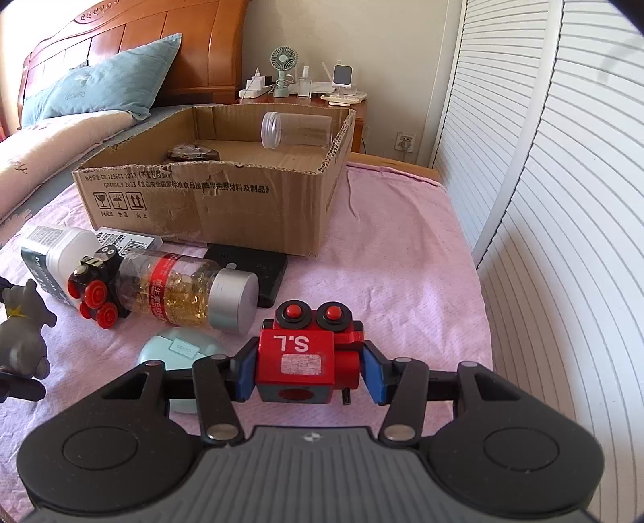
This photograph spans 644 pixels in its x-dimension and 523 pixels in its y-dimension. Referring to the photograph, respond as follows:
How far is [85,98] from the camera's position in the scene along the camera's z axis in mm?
763

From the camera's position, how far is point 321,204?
207mm

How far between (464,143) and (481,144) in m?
0.15

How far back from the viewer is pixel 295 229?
21.9 centimetres

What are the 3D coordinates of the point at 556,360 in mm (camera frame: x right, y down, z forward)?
(321, 111, 282)

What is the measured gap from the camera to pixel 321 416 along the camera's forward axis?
0.501 feet

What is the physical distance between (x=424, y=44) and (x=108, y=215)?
1276 mm

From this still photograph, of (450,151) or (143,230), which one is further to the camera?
(450,151)

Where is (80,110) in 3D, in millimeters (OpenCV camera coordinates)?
(-901, -643, 775)

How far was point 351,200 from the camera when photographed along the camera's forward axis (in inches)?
12.57

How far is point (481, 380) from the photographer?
3.06 inches

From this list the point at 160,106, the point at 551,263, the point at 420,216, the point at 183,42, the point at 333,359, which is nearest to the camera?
the point at 333,359

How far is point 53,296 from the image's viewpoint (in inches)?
7.72

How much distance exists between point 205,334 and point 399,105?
1.29 m

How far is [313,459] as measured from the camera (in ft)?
0.15

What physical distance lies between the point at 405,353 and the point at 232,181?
0.17 metres

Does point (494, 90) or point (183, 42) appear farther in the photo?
point (183, 42)

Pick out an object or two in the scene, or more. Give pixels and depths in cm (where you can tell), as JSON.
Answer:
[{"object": "clear jar", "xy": [296, 130]}, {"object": "capsule bottle", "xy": [189, 294], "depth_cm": 16.6}, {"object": "black flat box", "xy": [250, 270]}, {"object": "fan", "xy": [284, 68], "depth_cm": 92.3}, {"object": "black-and-red toy train", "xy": [95, 288], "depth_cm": 15.5}, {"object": "open cardboard box", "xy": [209, 201], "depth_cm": 21.4}]
